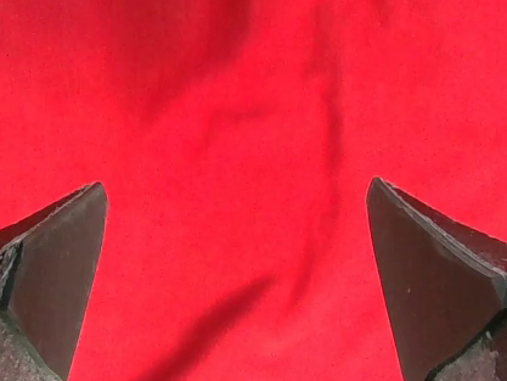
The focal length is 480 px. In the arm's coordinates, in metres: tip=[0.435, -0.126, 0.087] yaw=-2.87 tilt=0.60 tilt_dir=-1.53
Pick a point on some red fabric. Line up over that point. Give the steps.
Red fabric: at (227, 33)
Going straight down, the gripper lands at: (210, 130)
Error right in the image ≈ 0.008 m
Error up in the image ≈ 0.043 m
Image right, in the arm's axes = (cos(yaw), sin(yaw)) = (cos(-2.87), sin(-2.87)) = (-0.963, -0.268)
Image up, in the arm's axes = (-sin(yaw), cos(yaw)) = (0.268, -0.963)
Move = error right · image right + error up · image up = 0.008 · (-0.963, -0.268) + 0.043 · (0.268, -0.963) = (0.004, -0.044) m
Target = tip + move = (0.435, -0.126) + (0.004, -0.044) = (0.439, -0.170) m
Distance to move = √(0.004² + (-0.044)²) = 0.044 m
Lined up already (within 0.02 m)? 0.044 ≥ 0.02, so no
